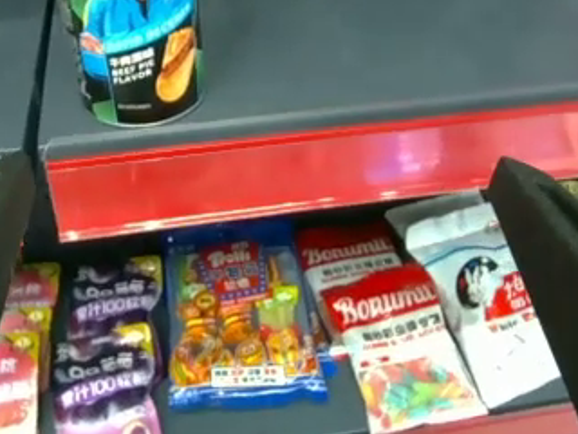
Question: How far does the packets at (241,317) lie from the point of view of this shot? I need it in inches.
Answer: Roughly 25.5in.

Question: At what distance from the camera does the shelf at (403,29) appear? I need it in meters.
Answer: That's 0.354m.

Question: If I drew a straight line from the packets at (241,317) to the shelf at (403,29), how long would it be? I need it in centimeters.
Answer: roughly 38.6cm

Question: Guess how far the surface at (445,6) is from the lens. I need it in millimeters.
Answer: Somewhere near 377mm.

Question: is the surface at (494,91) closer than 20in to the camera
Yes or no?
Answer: Yes.

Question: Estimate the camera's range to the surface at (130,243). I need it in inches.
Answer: 28.4in.

